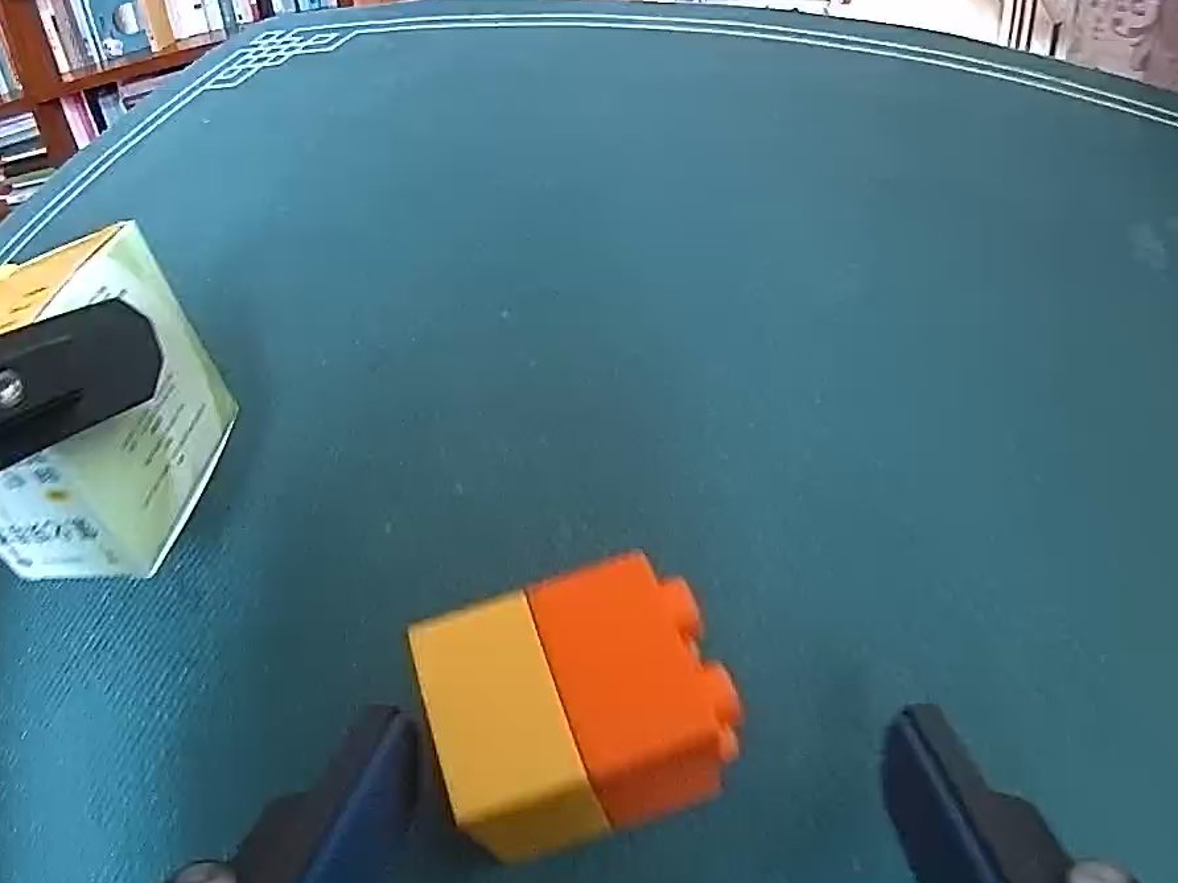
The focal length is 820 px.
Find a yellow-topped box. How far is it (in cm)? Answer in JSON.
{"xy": [103, 503], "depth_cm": 11.5}
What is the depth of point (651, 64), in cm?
29.3
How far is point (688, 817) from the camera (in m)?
0.128
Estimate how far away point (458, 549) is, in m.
0.163
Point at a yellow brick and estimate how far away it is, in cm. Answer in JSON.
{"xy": [506, 752], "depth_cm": 10.5}
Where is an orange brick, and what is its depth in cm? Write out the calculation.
Location: (653, 712)
Opposite edges: (564, 713), (701, 662)
Apparent size = √((701 − 564)² + (713 − 662)²) = 146 px
Physical size ≈ 2.0 cm
Depth = focal length × physical size ÷ apparent size = 820 × 2.0 ÷ 146 = 11.2 cm
